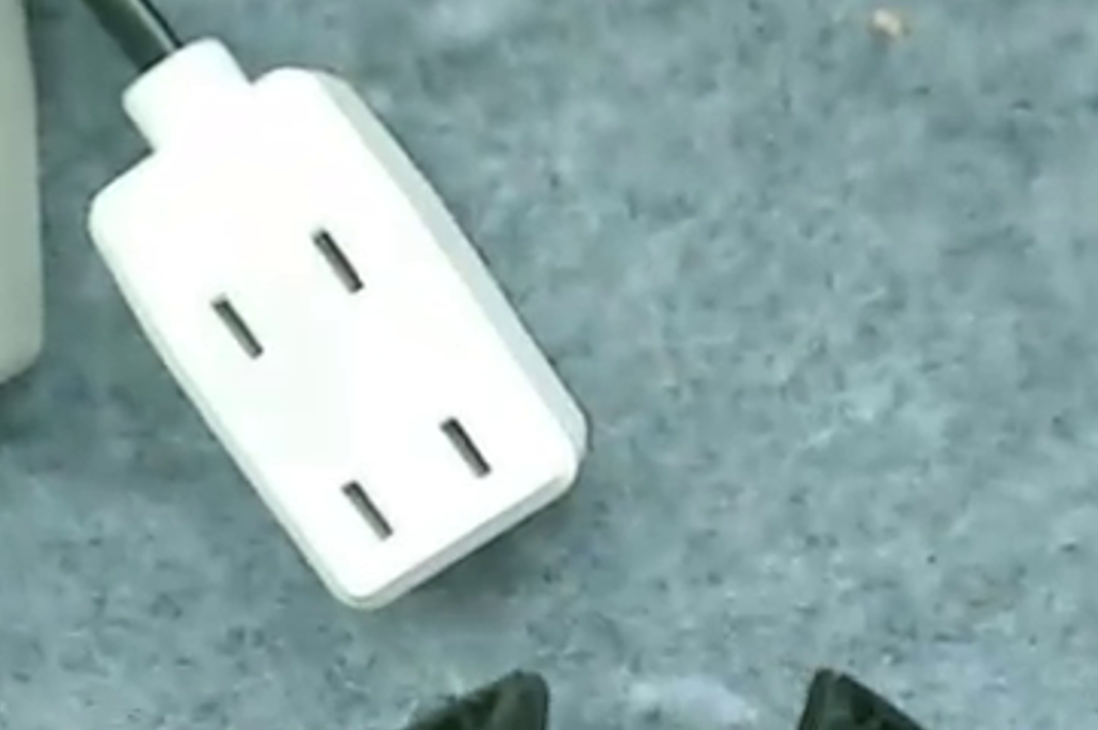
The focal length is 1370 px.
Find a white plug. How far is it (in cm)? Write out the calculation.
Position in the image: (302, 278)
Edge pixels: (157, 69), (482, 543)
Size in pixels = sqrt((482 - 157)^2 + (543 - 69)^2) = 575 px
True size: about 5.7 cm
Distance = focal length * true size / size in pixels = 1370 * 5.7 / 575 = 13.6 cm
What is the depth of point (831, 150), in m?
0.145
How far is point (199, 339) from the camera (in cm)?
13.4
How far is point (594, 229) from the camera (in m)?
0.149
